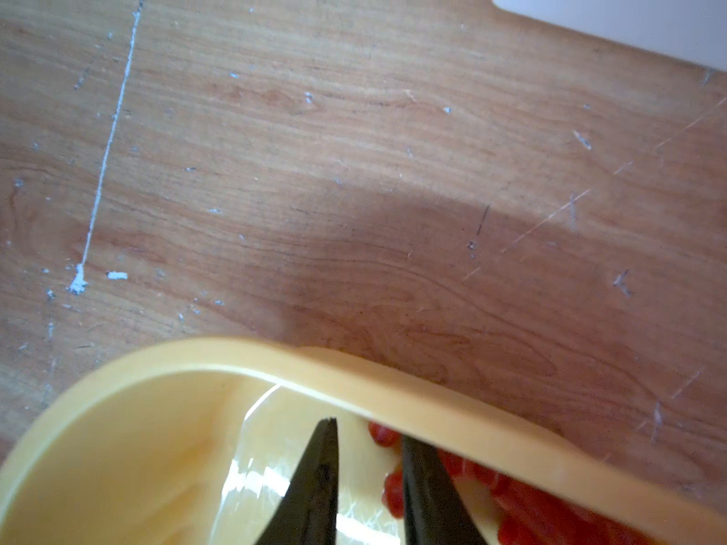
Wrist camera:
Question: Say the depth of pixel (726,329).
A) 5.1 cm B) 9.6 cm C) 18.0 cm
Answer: B)

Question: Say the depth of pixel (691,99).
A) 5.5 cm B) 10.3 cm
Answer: B)

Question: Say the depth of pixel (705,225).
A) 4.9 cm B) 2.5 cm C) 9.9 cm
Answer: C)

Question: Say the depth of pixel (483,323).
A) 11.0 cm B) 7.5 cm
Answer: A)

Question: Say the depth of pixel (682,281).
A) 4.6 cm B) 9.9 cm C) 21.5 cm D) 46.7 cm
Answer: B)

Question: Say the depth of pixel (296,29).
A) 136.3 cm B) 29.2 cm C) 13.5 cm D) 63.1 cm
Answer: C)

